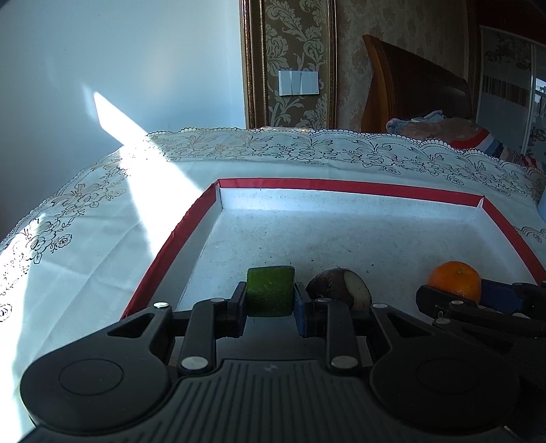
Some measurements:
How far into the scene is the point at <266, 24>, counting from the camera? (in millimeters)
Estimated at 614 mm.

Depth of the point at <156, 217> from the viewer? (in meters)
Around 0.265 m.

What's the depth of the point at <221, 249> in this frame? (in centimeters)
I'd say 21.6 cm.

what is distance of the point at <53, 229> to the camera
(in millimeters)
About 252 mm.

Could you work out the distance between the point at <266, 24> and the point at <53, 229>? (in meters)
I get 0.787 m.

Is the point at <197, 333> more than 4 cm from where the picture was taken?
yes

